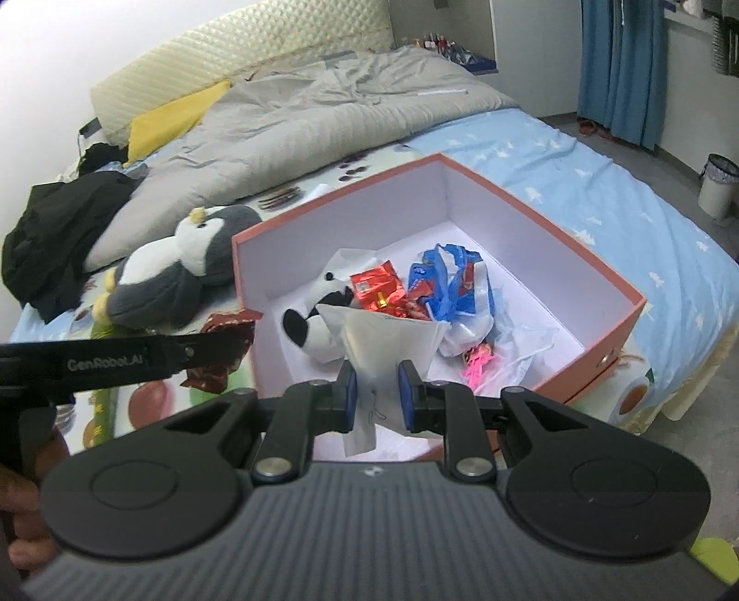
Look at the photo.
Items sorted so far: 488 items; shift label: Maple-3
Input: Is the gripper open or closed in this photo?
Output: The gripper is partly open, with a gap between its two jaws.
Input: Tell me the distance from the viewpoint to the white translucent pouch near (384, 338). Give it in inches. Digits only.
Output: 5.8
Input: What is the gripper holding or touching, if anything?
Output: It appears to be holding a whitish, translucent plastic bag or pouch between its jaws.
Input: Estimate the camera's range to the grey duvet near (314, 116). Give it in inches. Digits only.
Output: 28.8
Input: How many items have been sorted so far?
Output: So far, 488 items have been sorted.
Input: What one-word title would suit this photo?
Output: Tidying
